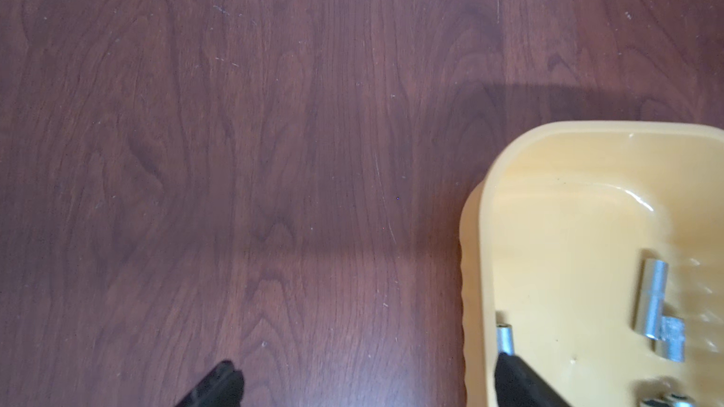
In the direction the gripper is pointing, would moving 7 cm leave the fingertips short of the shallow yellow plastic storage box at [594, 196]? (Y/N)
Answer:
Y.
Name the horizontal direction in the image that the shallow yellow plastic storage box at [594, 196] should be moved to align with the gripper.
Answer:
left
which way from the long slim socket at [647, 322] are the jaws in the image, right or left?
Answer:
left
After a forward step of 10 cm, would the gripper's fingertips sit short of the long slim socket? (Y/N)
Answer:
N.
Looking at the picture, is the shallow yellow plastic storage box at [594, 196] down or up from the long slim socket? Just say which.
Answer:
up
